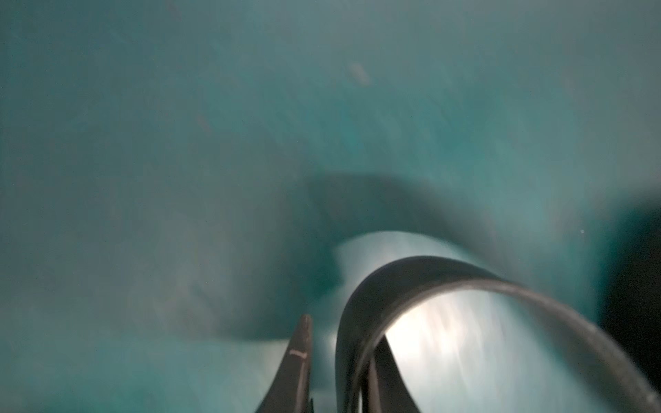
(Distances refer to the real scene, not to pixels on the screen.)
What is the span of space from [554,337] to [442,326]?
0.195 ft

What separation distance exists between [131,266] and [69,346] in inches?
1.80

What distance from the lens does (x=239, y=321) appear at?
4.40 inches

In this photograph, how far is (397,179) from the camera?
0.113m

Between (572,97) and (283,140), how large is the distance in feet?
0.480

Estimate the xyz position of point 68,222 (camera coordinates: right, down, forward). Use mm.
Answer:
(-119, 9, 106)

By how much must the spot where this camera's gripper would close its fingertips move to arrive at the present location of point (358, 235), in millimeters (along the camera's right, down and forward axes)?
(15, -35, 18)

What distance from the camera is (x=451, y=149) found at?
0.114 m

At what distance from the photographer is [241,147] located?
109 millimetres

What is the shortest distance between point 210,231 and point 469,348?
0.141 meters

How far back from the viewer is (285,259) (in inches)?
4.40

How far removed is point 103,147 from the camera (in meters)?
0.106

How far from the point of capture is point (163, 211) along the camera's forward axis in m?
0.108

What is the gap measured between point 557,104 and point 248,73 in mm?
153

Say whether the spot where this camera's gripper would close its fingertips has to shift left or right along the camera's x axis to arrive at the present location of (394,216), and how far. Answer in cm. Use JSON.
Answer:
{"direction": "right", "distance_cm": 3.3}

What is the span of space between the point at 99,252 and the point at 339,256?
112 millimetres

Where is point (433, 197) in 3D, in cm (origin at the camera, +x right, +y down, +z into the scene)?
(5.2, -0.2, 11.4)

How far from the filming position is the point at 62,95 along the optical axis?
104 mm

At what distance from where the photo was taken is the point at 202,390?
0.112 meters

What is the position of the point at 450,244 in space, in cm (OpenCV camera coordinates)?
(6.1, 2.0, 11.6)

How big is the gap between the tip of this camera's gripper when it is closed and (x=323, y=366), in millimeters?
32

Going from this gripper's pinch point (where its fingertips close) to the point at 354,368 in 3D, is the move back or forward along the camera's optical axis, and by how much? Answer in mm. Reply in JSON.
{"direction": "back", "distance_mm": 21}
